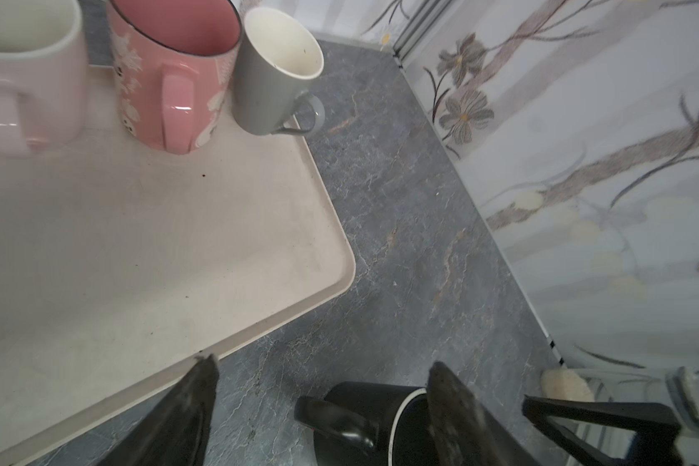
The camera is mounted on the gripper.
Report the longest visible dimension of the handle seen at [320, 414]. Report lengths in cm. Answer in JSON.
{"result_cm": 5.9}
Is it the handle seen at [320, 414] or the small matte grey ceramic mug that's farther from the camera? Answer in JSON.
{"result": "small matte grey ceramic mug"}
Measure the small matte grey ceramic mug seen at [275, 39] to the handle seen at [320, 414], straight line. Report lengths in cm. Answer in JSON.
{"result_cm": 31.1}
